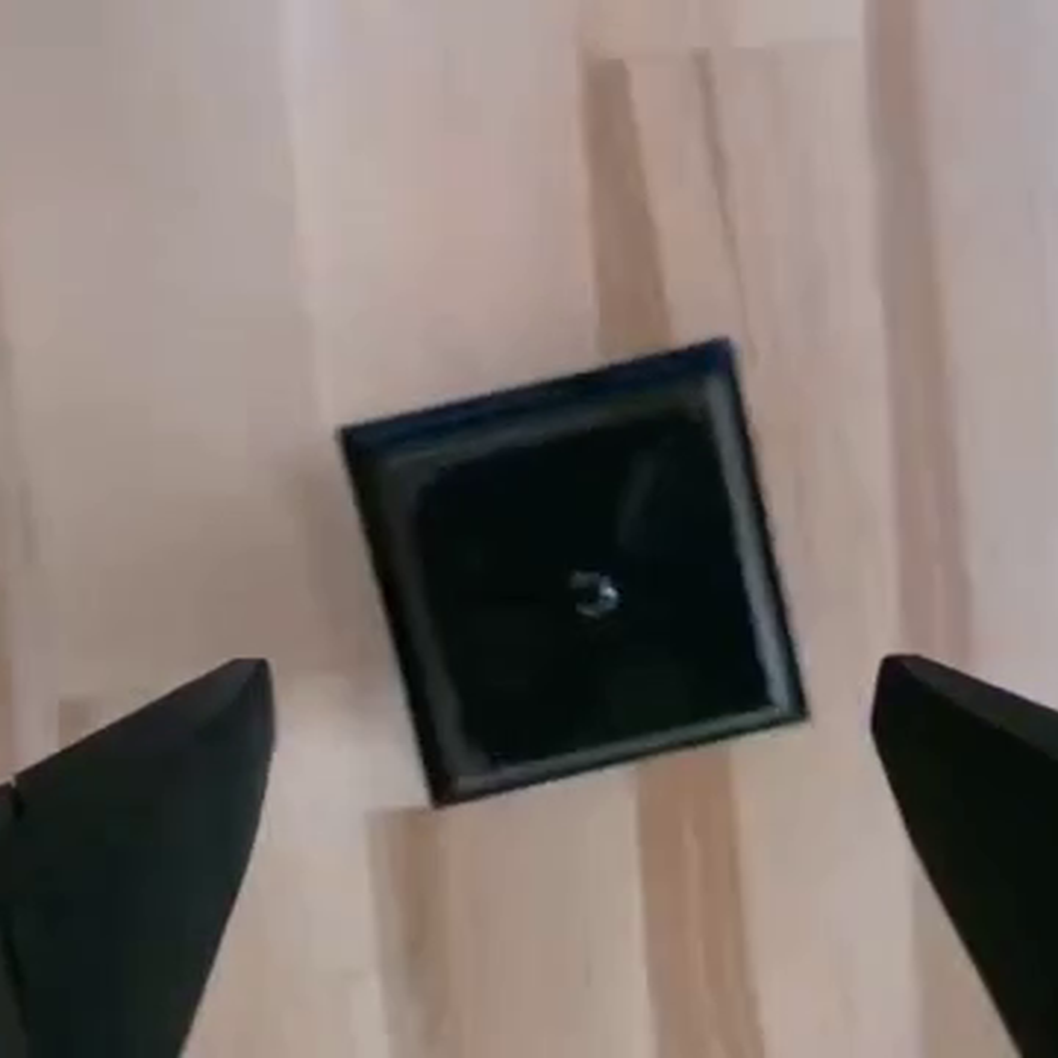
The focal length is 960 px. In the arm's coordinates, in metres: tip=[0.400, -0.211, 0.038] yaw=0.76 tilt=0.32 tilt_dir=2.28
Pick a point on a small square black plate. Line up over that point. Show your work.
Small square black plate: pixel (577, 568)
Spot straight below the gripper: (564, 646)
Error right in the picture ≈ 0.003 m
Error up in the picture ≈ 0.011 m
Picture right, in the arm's axes = (cos(yaw), sin(yaw)) = (cos(0.76), sin(0.76)) = (0.725, 0.689)
Picture up, in the arm's axes = (-sin(yaw), cos(yaw)) = (-0.689, 0.725)
Move = error right * picture right + error up * picture up = 0.003 * (0.725, 0.689) + 0.011 * (-0.689, 0.725) = (-0.005, 0.010) m
Target = tip + move = (0.400, -0.211) + (-0.005, 0.010) = (0.395, -0.201) m
Distance to move = sqrt((-0.005)^2 + 0.010^2) = 0.011 m
Already lined up (within 0.02 m)? 0.011 < 0.02, so yes
